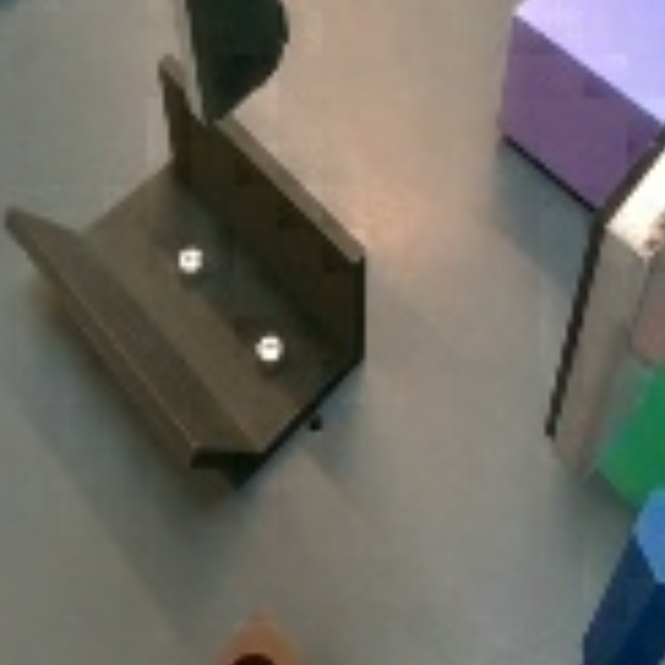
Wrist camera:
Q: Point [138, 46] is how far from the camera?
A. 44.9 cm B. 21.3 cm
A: A. 44.9 cm
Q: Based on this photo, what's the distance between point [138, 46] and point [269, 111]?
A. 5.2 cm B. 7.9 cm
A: B. 7.9 cm
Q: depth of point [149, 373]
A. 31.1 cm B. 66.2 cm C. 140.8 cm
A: A. 31.1 cm
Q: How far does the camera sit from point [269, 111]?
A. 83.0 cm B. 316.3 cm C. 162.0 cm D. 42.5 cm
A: D. 42.5 cm
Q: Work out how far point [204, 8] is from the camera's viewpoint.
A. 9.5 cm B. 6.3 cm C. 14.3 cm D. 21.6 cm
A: C. 14.3 cm
